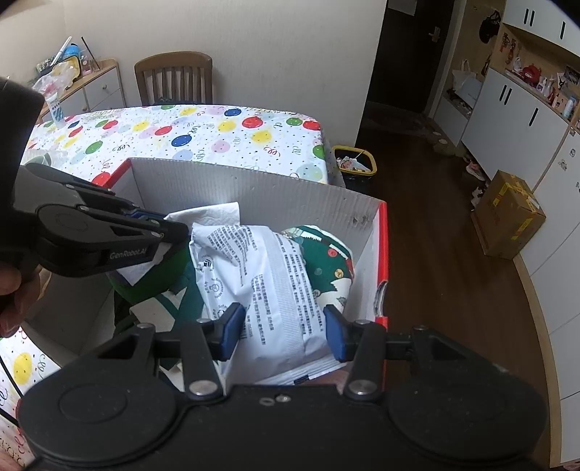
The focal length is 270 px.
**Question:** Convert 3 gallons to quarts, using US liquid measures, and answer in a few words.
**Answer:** 12 quarts

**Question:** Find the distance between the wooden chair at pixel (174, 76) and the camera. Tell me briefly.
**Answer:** About 1.04 m from the camera.

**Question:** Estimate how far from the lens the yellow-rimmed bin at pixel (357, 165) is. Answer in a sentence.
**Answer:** That's 1.27 m.

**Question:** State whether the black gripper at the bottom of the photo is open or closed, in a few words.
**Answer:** Open, fingers apart

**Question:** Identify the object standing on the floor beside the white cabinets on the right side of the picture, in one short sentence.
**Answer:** It is a brown cardboard box.

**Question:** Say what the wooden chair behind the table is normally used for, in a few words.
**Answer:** Sitting on

